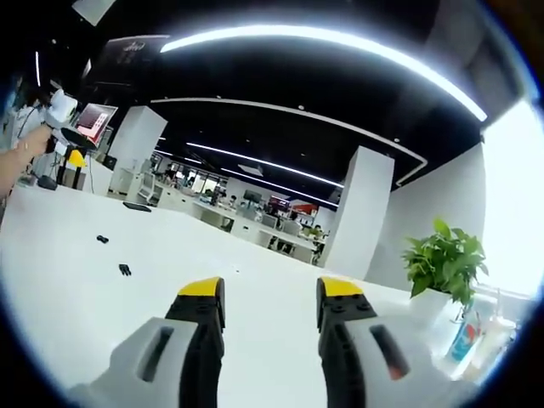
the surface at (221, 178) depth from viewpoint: 3.98 meters
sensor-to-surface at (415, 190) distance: 2.09 meters
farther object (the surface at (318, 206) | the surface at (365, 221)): the surface at (318, 206)
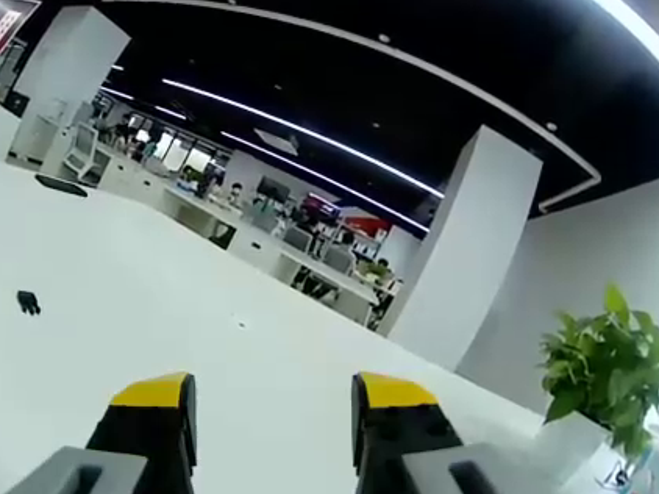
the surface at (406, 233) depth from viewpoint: 4.06 meters
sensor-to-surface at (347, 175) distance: 3.93 meters
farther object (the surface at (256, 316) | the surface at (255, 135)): the surface at (255, 135)
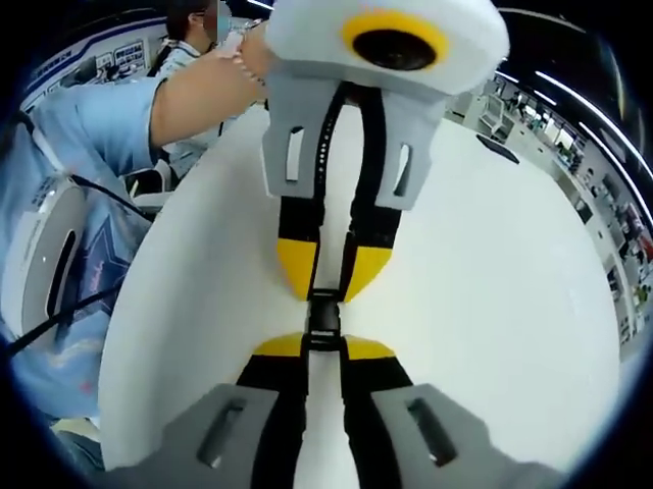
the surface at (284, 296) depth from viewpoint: 0.14 meters
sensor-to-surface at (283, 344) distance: 0.09 meters
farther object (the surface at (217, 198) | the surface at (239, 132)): the surface at (239, 132)
